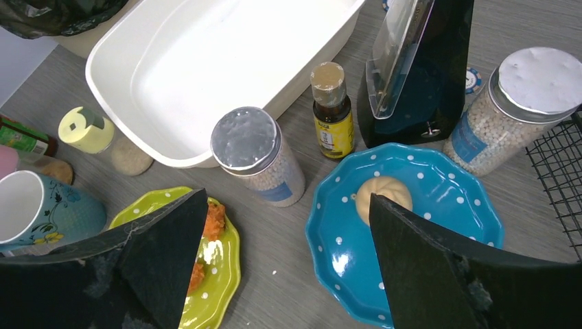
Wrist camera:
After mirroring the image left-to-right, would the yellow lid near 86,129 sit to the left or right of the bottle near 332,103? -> right
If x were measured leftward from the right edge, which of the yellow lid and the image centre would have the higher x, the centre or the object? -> the object
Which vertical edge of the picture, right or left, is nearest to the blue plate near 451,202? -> right
